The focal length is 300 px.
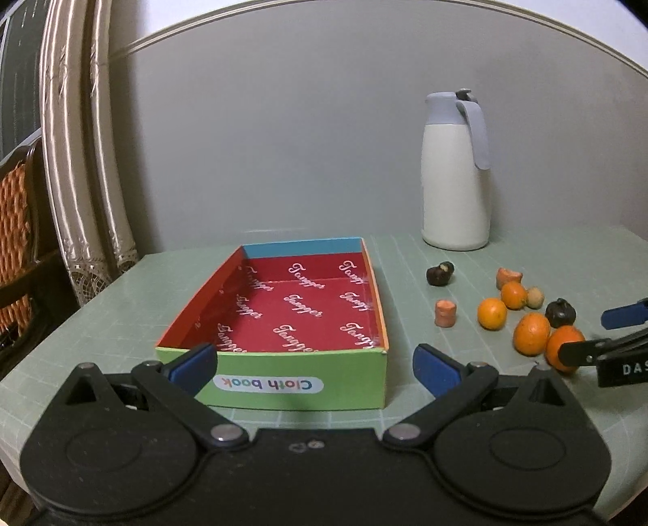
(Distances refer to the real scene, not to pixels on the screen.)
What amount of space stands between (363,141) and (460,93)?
0.758 ft

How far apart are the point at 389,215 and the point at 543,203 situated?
0.398 meters

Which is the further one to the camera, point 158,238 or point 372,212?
point 158,238

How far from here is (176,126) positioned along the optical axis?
56.3 centimetres

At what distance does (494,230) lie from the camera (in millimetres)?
550

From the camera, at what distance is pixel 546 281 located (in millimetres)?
338

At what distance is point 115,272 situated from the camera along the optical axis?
591mm

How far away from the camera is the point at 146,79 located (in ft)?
1.694

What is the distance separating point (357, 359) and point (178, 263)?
47.4cm

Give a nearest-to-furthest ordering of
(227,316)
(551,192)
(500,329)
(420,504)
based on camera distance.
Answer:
(420,504)
(500,329)
(227,316)
(551,192)

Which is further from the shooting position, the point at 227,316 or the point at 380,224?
the point at 380,224

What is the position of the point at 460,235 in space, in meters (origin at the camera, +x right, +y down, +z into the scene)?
(0.236, -0.065, 0.454)

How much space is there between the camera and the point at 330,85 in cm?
51.6

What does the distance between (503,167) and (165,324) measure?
2.293 ft

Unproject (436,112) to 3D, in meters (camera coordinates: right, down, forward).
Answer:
(0.192, -0.262, 0.406)

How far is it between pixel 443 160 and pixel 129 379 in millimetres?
478

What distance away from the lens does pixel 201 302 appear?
281 mm

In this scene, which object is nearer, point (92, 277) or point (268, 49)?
point (268, 49)

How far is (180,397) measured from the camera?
7.2 centimetres

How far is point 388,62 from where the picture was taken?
48.6cm

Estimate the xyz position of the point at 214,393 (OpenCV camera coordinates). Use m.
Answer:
(-0.077, 0.089, 0.204)

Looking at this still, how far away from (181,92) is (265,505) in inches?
28.64

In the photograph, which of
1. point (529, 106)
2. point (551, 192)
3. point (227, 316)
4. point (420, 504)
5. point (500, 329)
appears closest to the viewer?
point (420, 504)
